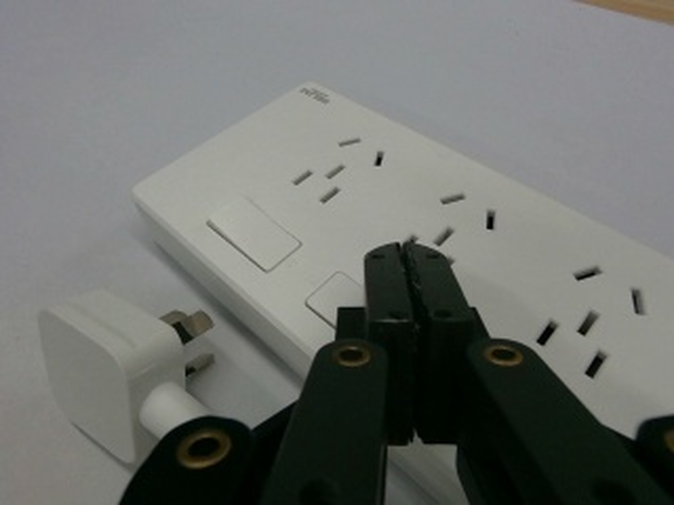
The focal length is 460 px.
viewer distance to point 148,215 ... 15 centimeters.
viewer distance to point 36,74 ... 26 centimeters.
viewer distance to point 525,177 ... 18 centimeters.
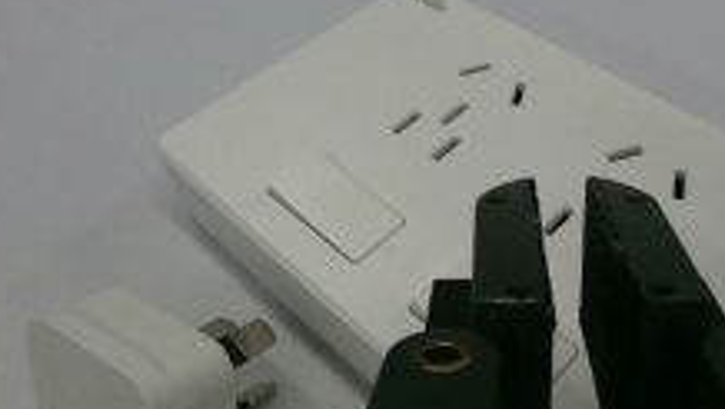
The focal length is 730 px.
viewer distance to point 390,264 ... 14 centimeters.
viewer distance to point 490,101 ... 16 centimeters.
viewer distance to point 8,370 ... 17 centimeters.
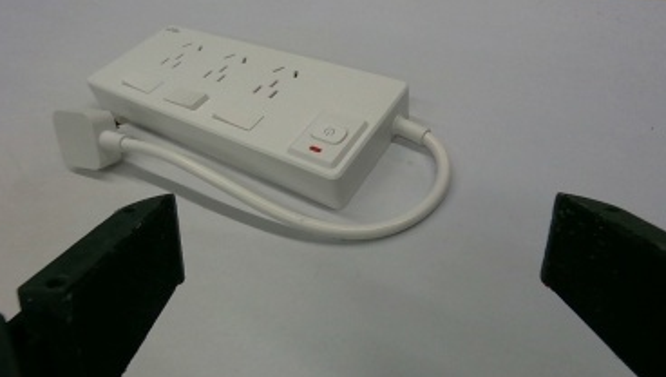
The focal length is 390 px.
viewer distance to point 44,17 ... 42 centimeters.
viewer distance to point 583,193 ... 20 centimeters.
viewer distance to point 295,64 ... 26 centimeters.
